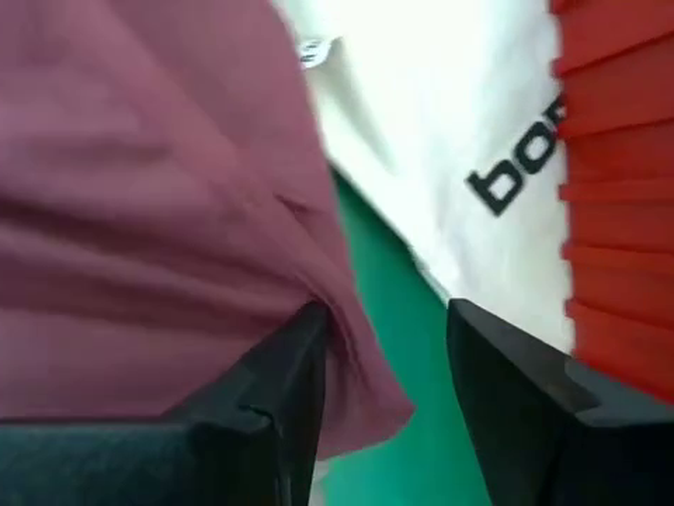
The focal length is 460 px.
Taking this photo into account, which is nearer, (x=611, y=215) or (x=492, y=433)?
(x=492, y=433)

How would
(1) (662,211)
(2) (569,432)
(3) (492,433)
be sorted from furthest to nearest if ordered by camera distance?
(1) (662,211) > (3) (492,433) > (2) (569,432)

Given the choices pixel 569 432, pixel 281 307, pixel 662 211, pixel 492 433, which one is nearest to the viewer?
pixel 569 432

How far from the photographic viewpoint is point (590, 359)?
9.65 inches

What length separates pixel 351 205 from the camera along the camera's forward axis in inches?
8.36

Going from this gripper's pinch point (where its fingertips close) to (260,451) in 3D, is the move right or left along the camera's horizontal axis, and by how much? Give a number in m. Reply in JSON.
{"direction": "left", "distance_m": 0.020}

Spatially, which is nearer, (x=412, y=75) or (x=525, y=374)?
(x=525, y=374)

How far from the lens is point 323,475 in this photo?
0.728 ft

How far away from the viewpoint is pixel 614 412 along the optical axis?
6.1 centimetres

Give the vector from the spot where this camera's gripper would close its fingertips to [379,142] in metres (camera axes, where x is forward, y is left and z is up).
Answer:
(0.090, -0.008, 0.067)

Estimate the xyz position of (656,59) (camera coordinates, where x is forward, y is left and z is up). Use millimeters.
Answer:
(185, -131, 79)

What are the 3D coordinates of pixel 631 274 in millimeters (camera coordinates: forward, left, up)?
(212, -138, -10)

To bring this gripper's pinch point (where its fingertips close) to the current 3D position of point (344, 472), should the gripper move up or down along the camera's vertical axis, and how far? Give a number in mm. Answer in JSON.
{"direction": "down", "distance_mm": 90}

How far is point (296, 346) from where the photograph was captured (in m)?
0.08

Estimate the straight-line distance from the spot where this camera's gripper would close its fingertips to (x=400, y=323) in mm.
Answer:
121

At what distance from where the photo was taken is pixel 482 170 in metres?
0.23

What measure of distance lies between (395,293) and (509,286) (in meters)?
0.06

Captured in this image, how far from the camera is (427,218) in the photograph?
211 millimetres

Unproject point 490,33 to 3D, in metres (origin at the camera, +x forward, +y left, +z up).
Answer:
(0.222, -0.075, 0.107)

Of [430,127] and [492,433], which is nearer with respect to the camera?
[492,433]

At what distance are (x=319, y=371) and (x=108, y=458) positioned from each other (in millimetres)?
64

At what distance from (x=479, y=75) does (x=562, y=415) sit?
198mm

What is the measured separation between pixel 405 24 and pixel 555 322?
175mm

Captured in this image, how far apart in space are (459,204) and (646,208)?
0.264 feet

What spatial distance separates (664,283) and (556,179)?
7.5 centimetres

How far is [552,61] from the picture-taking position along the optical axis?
235mm

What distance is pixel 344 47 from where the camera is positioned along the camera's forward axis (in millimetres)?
187
